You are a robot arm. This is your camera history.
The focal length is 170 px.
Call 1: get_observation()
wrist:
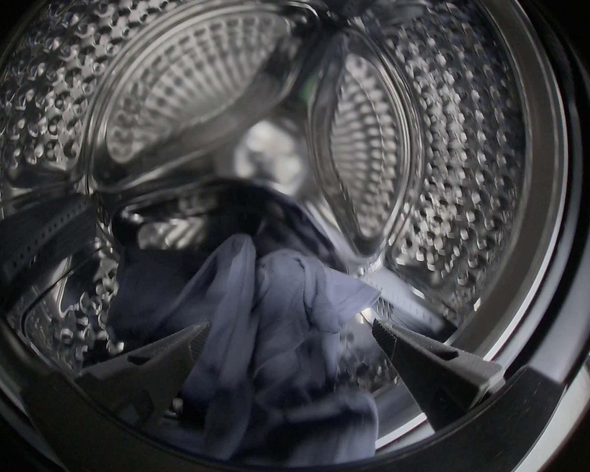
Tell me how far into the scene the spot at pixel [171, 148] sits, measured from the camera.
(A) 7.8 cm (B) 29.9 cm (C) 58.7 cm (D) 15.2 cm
D
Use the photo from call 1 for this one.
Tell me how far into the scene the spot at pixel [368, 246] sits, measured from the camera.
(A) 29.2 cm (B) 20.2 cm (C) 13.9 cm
A
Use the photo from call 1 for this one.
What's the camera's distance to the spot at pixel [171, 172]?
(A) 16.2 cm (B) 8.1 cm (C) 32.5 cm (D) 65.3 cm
A
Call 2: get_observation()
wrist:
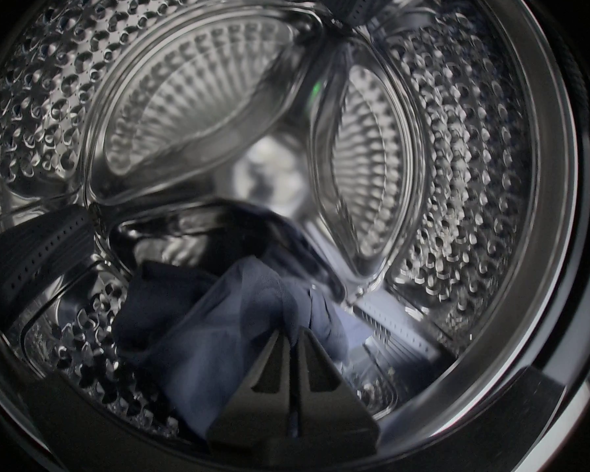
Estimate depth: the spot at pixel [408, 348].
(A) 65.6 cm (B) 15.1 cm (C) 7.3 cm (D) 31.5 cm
B
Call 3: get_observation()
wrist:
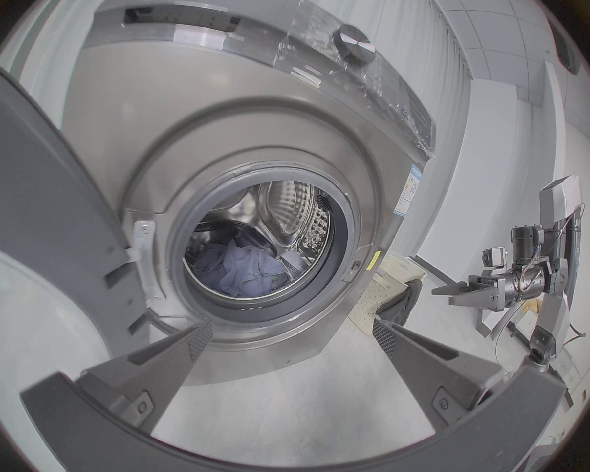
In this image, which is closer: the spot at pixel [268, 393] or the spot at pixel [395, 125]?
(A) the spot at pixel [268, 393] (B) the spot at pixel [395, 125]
B
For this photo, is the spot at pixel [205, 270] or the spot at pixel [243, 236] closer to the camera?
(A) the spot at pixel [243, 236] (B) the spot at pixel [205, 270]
B
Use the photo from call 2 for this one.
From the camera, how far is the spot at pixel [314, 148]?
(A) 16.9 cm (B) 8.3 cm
A
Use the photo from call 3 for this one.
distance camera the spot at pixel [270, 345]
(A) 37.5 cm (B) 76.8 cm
A
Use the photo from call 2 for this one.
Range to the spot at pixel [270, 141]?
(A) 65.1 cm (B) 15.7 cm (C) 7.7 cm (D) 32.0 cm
B
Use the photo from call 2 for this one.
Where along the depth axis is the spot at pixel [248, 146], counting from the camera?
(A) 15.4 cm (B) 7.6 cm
A
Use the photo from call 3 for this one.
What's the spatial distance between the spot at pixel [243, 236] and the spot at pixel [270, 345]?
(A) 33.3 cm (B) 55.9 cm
A
